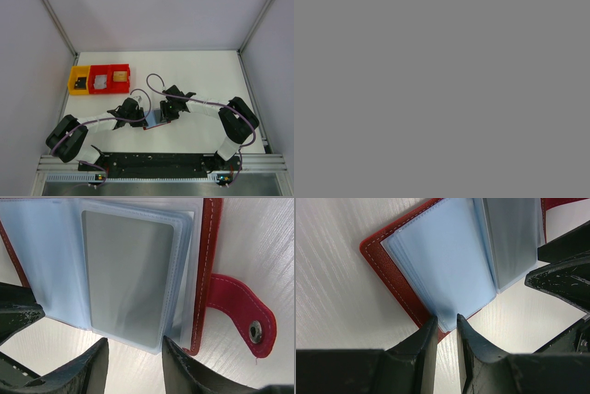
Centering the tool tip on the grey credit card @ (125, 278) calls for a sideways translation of 0.6 cm to the left.
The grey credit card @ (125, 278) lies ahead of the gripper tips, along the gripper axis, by 2.2 cm.
